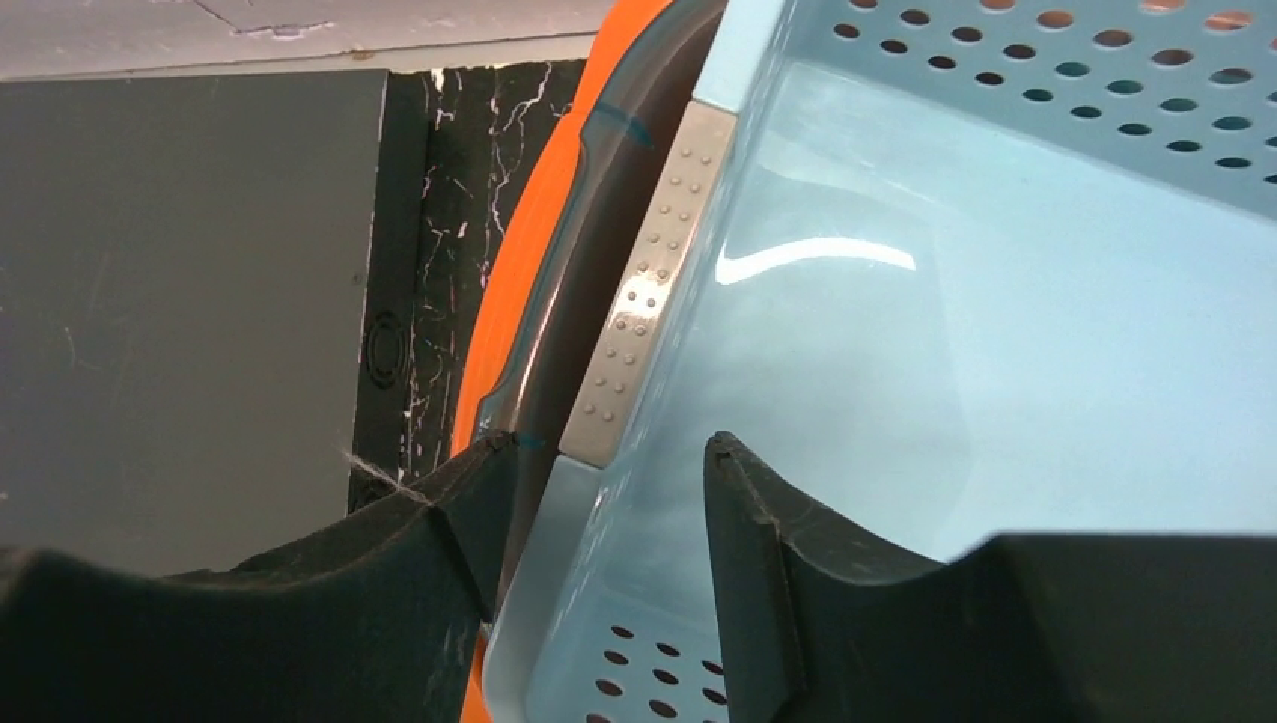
1. Teleop here, how wide is the white dotted strip so I can set the jaws (cm)? A rough figure will do. Answer in JSON.
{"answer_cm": 1}
2. What would a ruler say the white dotted strip is, lengthwise (cm)? A rough figure will do. Answer in JSON.
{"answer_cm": 8}
3. Find which of the basket at (950, 277) and the white dotted strip lies farther from the camera. Answer in JSON.
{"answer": "basket"}
